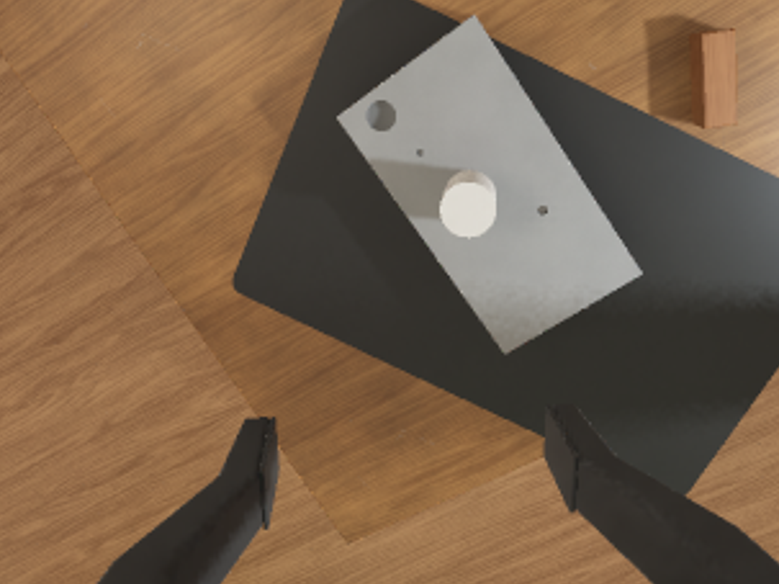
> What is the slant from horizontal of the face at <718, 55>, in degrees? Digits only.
0
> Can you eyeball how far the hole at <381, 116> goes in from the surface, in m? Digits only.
0.009
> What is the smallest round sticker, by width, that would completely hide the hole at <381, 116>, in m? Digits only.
0.020
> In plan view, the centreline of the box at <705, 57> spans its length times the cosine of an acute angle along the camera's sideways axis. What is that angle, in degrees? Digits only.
81
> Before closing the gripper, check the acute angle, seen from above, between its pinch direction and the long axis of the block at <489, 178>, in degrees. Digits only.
55
